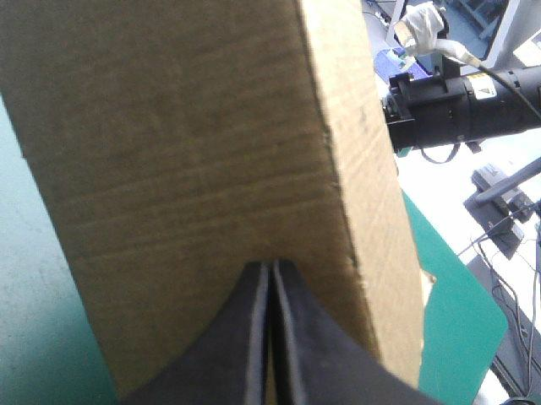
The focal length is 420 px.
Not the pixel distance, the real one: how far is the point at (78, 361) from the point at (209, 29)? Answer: 36.3 cm
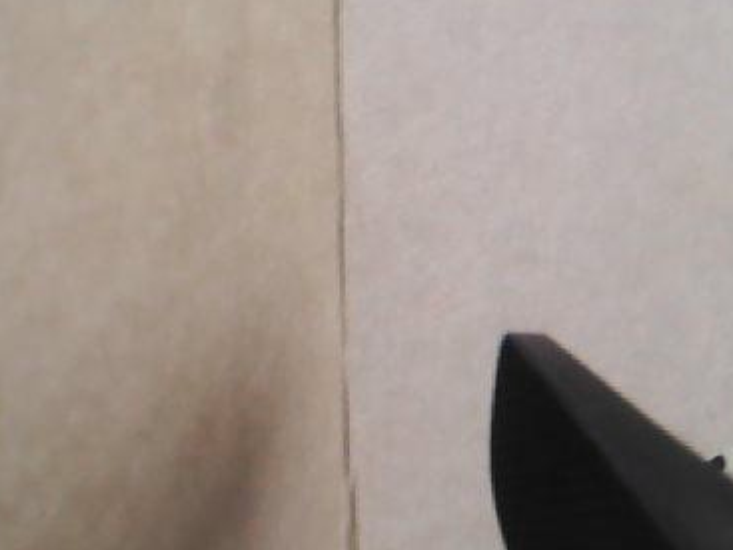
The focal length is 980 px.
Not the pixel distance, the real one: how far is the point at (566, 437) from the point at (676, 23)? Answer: 13.5 cm
